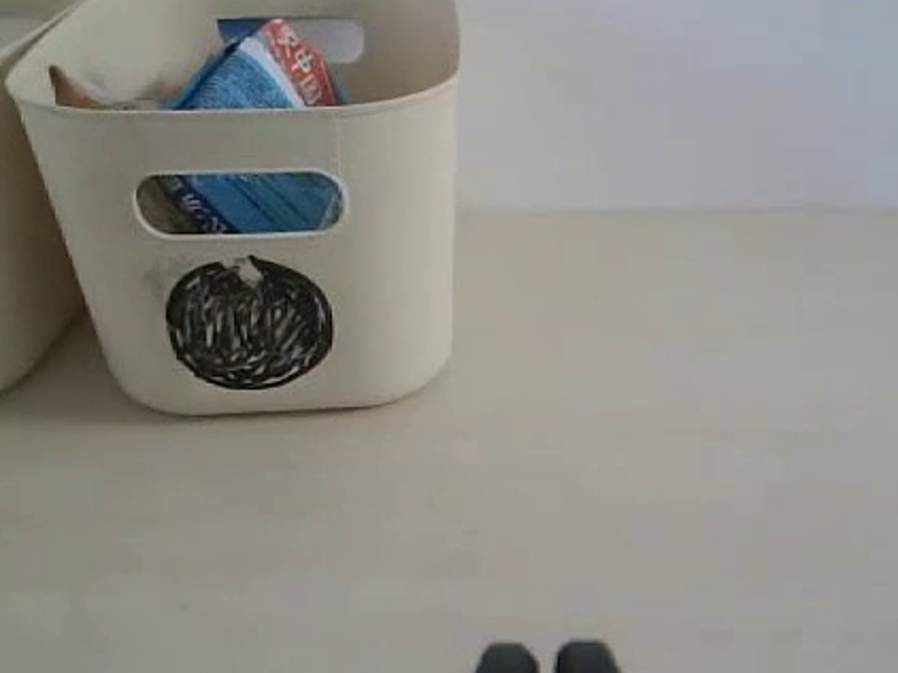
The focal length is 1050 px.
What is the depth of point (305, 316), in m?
0.44
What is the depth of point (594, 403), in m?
0.49
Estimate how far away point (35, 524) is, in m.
0.41
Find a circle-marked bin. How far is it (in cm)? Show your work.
Location: (335, 318)
Edges: (50, 191), (454, 191)
Span in the image = 454 - 50 = 404 px
Physical span ~ 15.7 cm
Distance = focal length * physical span / span in the image = 1050 * 15.7 / 404 = 40.8 cm
